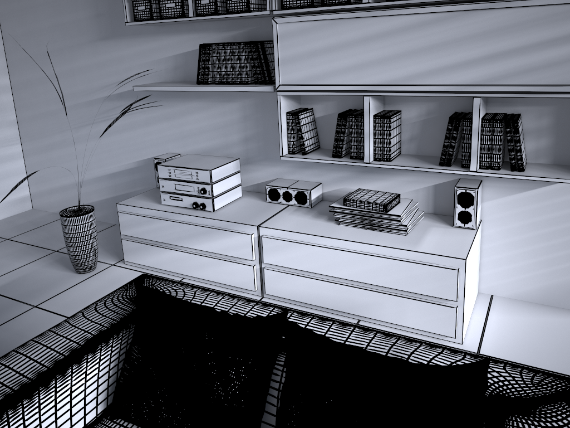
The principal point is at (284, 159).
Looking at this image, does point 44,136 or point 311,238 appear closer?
point 311,238

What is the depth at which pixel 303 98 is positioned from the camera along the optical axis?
309cm

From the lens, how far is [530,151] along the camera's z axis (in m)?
2.54

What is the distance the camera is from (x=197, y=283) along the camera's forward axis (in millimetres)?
3121

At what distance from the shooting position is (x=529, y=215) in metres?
2.63

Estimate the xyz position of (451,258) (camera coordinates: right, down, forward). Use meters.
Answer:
(0.78, 0.47, 2.32)

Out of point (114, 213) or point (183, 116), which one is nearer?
point (183, 116)

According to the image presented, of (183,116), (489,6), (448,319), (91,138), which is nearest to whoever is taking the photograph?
(489,6)

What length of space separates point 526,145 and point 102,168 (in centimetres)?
324

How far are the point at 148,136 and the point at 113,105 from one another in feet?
1.35

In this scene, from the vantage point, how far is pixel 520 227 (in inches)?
105

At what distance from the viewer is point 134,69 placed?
3.73 meters

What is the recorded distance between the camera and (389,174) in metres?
2.95

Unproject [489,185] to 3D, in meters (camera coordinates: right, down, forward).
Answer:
(1.12, 0.15, 2.69)

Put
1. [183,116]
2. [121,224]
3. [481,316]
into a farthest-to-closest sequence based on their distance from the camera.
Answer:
[183,116]
[121,224]
[481,316]

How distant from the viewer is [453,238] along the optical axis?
252 cm

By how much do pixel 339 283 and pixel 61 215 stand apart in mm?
1864

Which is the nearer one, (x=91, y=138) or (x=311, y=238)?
(x=311, y=238)

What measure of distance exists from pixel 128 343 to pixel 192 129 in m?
2.05

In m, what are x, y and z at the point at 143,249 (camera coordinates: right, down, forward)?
(-0.95, 0.60, 3.29)

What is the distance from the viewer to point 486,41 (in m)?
2.26

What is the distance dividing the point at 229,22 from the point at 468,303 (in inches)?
87.2

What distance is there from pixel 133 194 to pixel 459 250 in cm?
268
